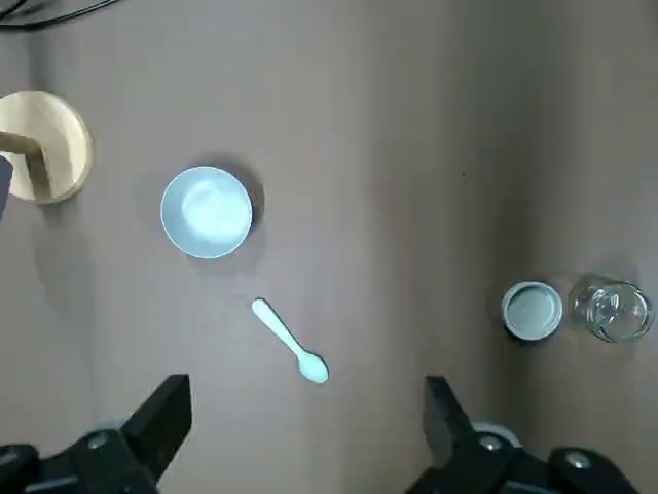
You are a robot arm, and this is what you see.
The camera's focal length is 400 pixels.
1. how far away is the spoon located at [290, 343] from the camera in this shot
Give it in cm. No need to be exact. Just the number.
59
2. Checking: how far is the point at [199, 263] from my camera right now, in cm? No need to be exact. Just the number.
58
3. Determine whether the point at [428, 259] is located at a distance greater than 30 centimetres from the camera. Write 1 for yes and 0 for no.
1
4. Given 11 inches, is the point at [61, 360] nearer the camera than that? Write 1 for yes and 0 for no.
0
